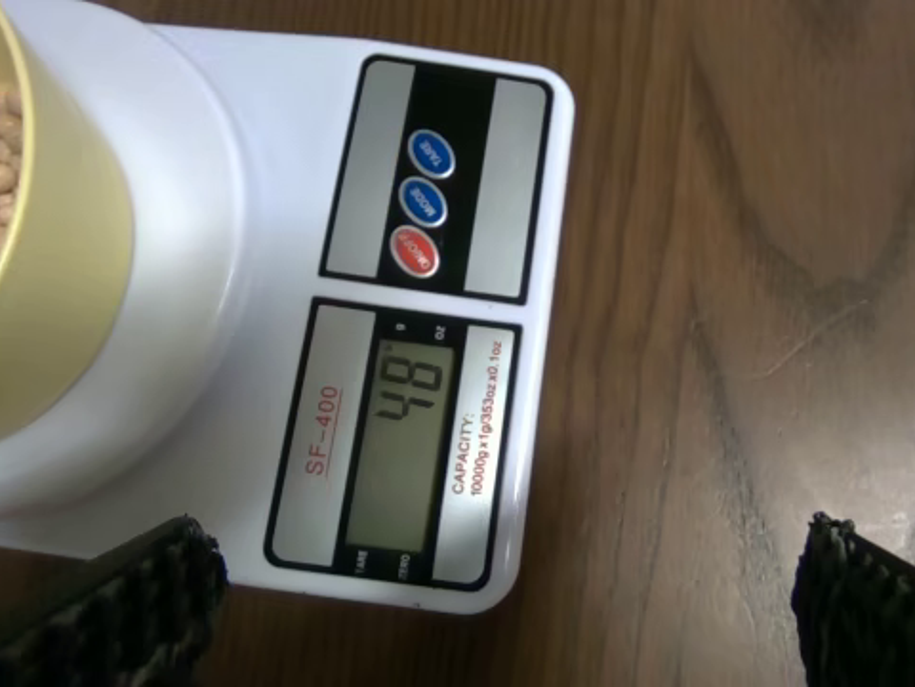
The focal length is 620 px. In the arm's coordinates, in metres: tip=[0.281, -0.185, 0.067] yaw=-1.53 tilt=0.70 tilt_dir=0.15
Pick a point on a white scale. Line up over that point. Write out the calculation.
White scale: at (300, 407)
Going straight down, the gripper lands at: (534, 535)
Offset right in the picture ≈ -0.058 m
Offset up in the picture ≈ 0.031 m
Picture right, in the arm's axes = (cos(yaw), sin(yaw)) = (cos(-1.53), sin(-1.53)) = (0.041, -0.999)
Picture up, in the arm's axes = (-sin(yaw), cos(yaw)) = (0.999, 0.041)
Move = offset right · picture right + offset up · picture up = -0.058 · (0.041, -0.999) + 0.031 · (0.999, 0.041) = (0.029, 0.059) m
New position = tip + move = (0.281, -0.185) + (0.029, 0.059) = (0.310, -0.126) m
Distance to move = √(0.029² + 0.059²) = 0.066 m
Lined up before the move (within 0.02 m)? 0.066 ≥ 0.02, so no
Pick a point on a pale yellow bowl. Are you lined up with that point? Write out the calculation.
Pale yellow bowl: at (23, 350)
Going straight down, the gripper lands at: (534, 535)
Offset right in the picture ≈ -0.092 m
Offset up in the picture ≈ 0.036 m
Picture right, in the arm's axes = (cos(yaw), sin(yaw)) = (cos(-1.53), sin(-1.53)) = (0.041, -0.999)
Picture up, in the arm's axes = (-sin(yaw), cos(yaw)) = (0.999, 0.041)
Move = offset right · picture right + offset up · picture up = -0.092 · (0.041, -0.999) + 0.036 · (0.999, 0.041) = (0.032, 0.093) m
New position = tip + move = (0.281, -0.185) + (0.032, 0.093) = (0.313, -0.092) m
Distance to move = √(0.032² + 0.093²) = 0.098 m
Lined up (within 0.02 m)? 0.098 ≥ 0.02, so no
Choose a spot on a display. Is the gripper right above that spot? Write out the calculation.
Display: at (408, 390)
Going straight down, the gripper lands at: (534, 535)
Offset right in the picture ≈ -0.031 m
Offset up in the picture ≈ 0.036 m
Picture right, in the arm's axes = (cos(yaw), sin(yaw)) = (cos(-1.53), sin(-1.53)) = (0.041, -0.999)
Picture up, in the arm's axes = (-sin(yaw), cos(yaw)) = (0.999, 0.041)
Move = offset right · picture right + offset up · picture up = -0.031 · (0.041, -0.999) + 0.036 · (0.999, 0.041) = (0.035, 0.032) m
New position = tip + move = (0.281, -0.185) + (0.035, 0.032) = (0.316, -0.153) m
Distance to move = √(0.035² + 0.032²) = 0.047 m
Lined up (within 0.02 m)? 0.047 ≥ 0.02, so no
